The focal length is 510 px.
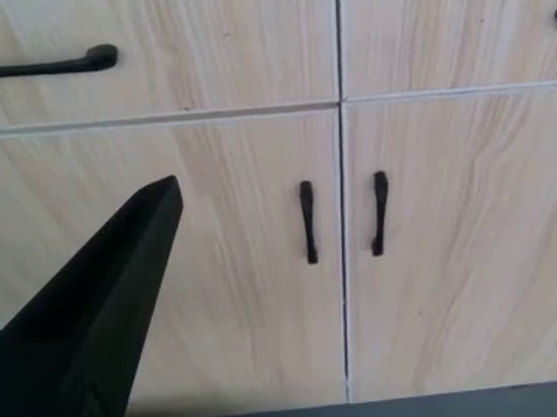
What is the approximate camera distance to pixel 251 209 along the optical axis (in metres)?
0.565

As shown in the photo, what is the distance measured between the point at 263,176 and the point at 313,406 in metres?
0.658

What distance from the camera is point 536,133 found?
0.490m

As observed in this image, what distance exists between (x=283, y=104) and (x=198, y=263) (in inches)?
10.95

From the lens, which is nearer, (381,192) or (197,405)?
(381,192)

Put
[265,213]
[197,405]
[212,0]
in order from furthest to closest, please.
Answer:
[197,405] > [265,213] > [212,0]

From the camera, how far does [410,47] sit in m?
0.399

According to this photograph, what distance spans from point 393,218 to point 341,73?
0.753 ft

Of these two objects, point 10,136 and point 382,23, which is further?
point 10,136

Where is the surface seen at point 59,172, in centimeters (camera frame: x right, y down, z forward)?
(-20.3, -3.4, 50.6)

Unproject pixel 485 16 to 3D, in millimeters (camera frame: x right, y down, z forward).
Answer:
(159, -150, 378)

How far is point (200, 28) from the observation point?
37.8 cm

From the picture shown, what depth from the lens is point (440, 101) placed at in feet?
1.467

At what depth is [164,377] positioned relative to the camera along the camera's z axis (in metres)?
0.880

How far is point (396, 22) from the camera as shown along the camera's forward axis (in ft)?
1.247

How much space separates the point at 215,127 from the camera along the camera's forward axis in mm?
460

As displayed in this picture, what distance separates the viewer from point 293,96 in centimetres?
43.4

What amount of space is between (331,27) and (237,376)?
68.3 cm

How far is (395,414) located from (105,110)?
81.0cm

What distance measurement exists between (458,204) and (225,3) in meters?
0.359

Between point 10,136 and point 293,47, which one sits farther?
point 10,136

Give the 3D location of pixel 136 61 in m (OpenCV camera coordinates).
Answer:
(-0.105, -0.111, 0.399)

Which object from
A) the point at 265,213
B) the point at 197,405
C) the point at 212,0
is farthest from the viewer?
the point at 197,405
